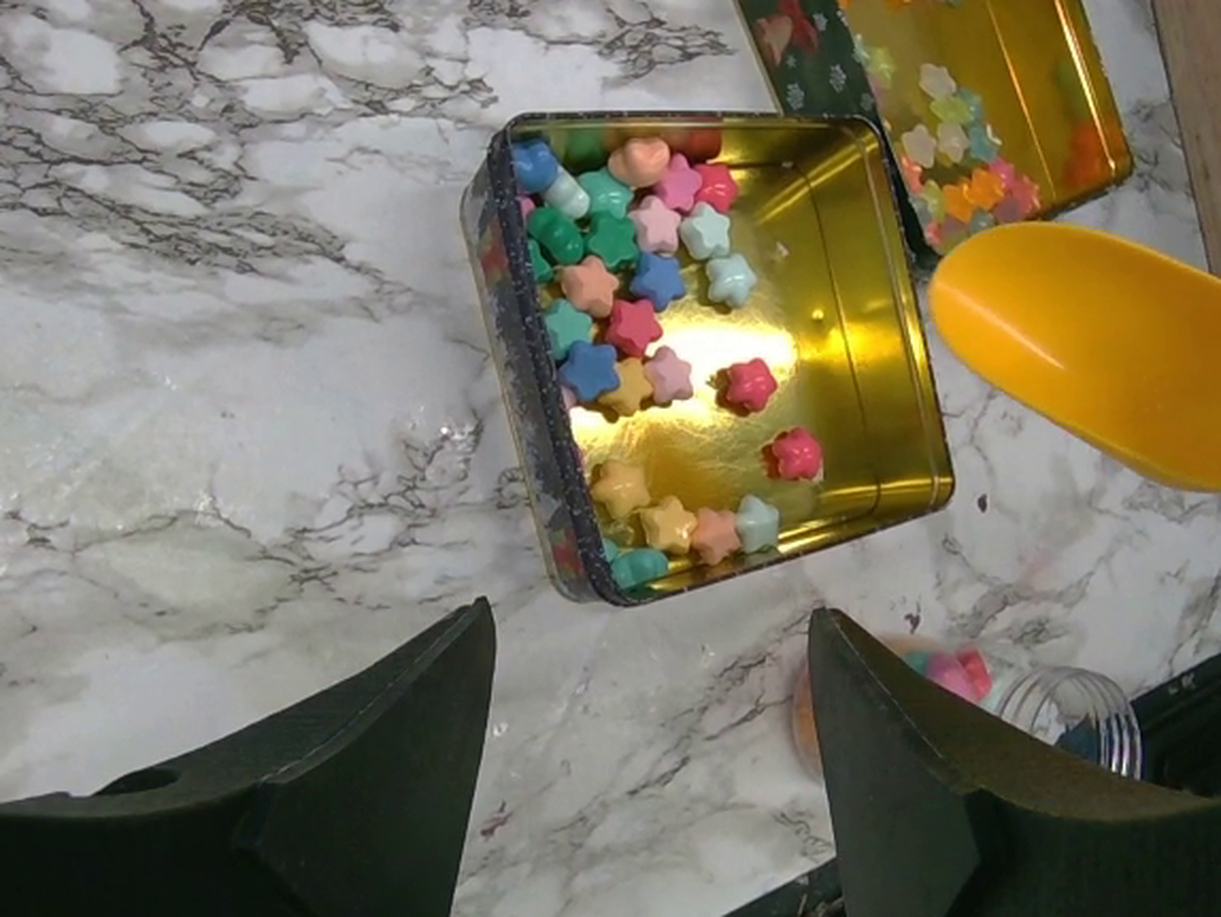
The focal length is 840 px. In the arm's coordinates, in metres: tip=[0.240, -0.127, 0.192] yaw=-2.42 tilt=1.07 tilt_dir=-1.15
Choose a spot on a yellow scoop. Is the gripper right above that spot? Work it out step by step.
Yellow scoop: at (1183, 373)
Where the gripper would land: (437, 622)
Gap right in the image ≈ 0.182 m
Gap up in the image ≈ 0.074 m
Image right, in the arm's axes = (cos(yaw), sin(yaw)) = (cos(-2.42), sin(-2.42)) = (-0.751, -0.661)
Image up, in the arm's axes = (-sin(yaw), cos(yaw)) = (0.661, -0.751)
Move = gap right × image right + gap up × image up = 0.182 × (-0.751, -0.661) + 0.074 × (0.661, -0.751) = (-0.088, -0.176) m
New position = tip + move = (0.240, -0.127) + (-0.088, -0.176) = (0.152, -0.303) m
Distance to move = √((-0.088)² + (-0.176)²) = 0.197 m
Lined up (within 0.02 m)? 0.197 ≥ 0.02, so no
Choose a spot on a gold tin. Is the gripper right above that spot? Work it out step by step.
Gold tin: at (834, 324)
Where the gripper would land: (437, 622)
Gap right in the image ≈ 0.169 m
Gap up in the image ≈ 0.135 m
Image right, in the arm's axes = (cos(yaw), sin(yaw)) = (cos(-2.42), sin(-2.42)) = (-0.751, -0.661)
Image up, in the arm's axes = (-sin(yaw), cos(yaw)) = (0.661, -0.751)
Move = gap right × image right + gap up × image up = 0.169 × (-0.751, -0.661) + 0.135 × (0.661, -0.751) = (-0.038, -0.213) m
New position = tip + move = (0.240, -0.127) + (-0.038, -0.213) = (0.202, -0.340) m
Distance to move = √((-0.038)² + (-0.213)²) = 0.216 m
Lined up (within 0.02 m)? 0.216 ≥ 0.02, so no
